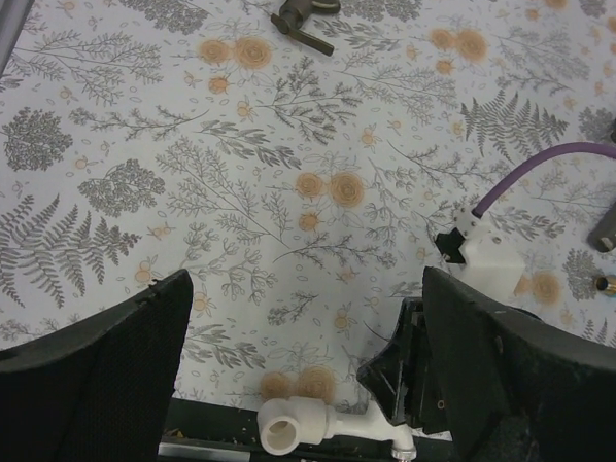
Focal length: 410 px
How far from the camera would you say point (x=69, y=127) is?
Maybe 38.2 cm.
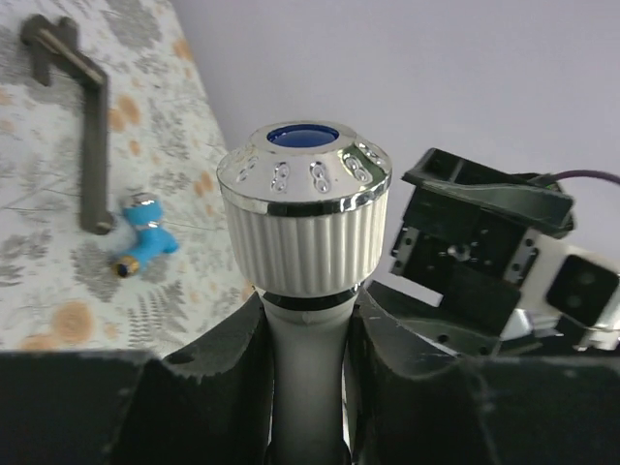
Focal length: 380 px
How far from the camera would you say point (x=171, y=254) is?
Maybe 49.5 cm.
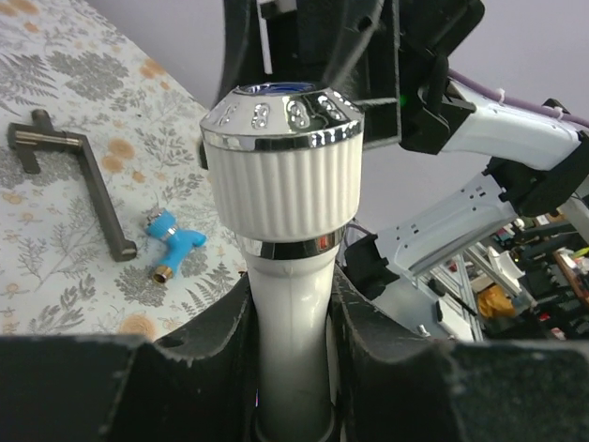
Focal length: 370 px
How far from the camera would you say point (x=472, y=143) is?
Maybe 37.1 cm.
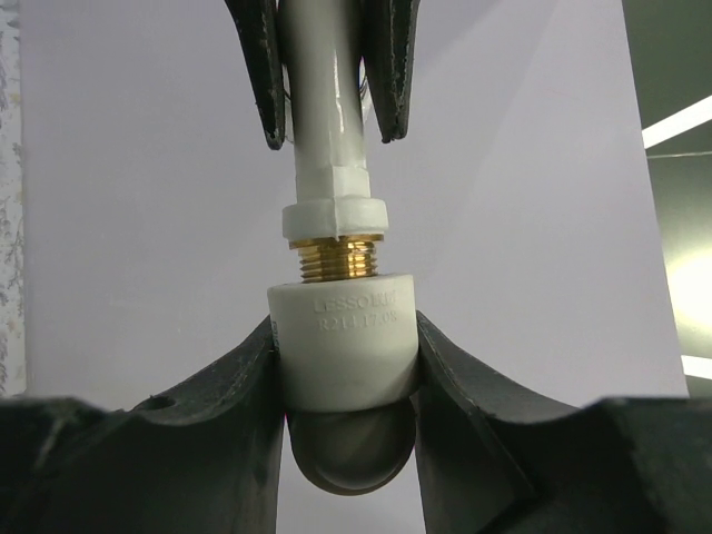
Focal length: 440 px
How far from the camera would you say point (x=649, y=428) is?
Maybe 3.5 cm.
